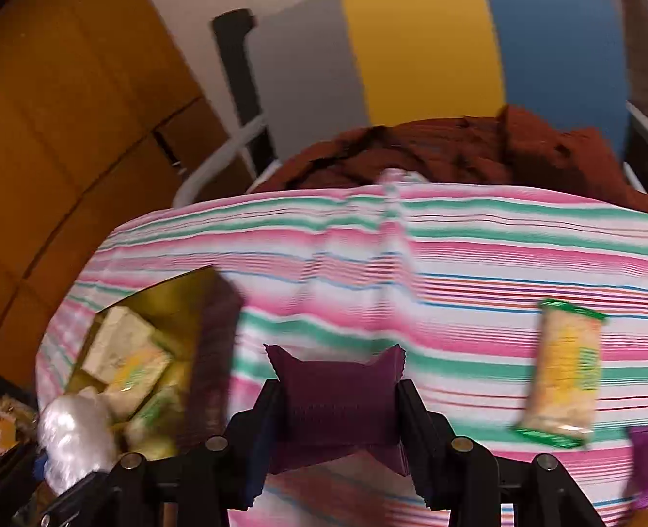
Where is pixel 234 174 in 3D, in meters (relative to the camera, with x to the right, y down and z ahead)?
(-0.460, -0.469, 1.453)

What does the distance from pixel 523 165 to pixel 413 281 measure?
33.1 centimetres

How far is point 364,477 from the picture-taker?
152 millimetres

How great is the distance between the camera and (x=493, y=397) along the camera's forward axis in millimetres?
163

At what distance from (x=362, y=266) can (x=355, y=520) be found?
8.32 inches

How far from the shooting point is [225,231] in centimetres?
42.5

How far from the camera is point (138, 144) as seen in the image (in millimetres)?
981

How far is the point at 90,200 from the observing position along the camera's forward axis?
0.825 m

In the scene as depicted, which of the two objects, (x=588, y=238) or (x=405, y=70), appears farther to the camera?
(x=405, y=70)

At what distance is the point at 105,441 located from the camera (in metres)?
0.182

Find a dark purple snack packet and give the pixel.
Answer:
(339,400)

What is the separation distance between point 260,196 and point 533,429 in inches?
17.79

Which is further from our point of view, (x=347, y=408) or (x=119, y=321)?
(x=119, y=321)

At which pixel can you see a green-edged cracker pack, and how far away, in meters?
[564, 376], 0.136 meters

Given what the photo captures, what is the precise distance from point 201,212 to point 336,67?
0.568 m

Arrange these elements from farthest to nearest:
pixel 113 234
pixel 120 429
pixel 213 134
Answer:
pixel 213 134 > pixel 113 234 > pixel 120 429

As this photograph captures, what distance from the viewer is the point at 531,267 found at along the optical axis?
8.46 inches

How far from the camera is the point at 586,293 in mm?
178

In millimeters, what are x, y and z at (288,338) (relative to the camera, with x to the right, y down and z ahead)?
(-30, 62, 242)
